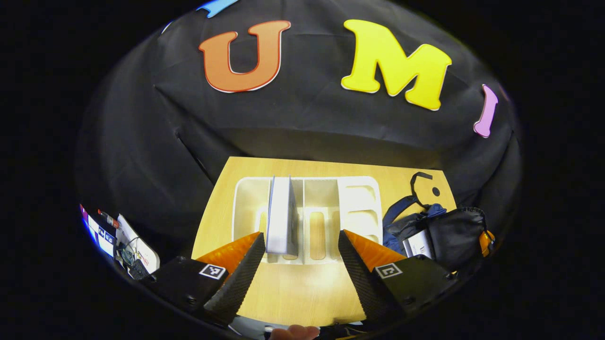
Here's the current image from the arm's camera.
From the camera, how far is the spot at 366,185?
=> 33.0cm.
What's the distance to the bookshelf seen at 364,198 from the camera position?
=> Roughly 32.5cm.
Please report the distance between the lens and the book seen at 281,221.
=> Close to 21.5cm.
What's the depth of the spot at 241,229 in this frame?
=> Somewhere near 33.1cm.
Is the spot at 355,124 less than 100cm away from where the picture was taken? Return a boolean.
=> True
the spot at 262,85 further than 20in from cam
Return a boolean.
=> False
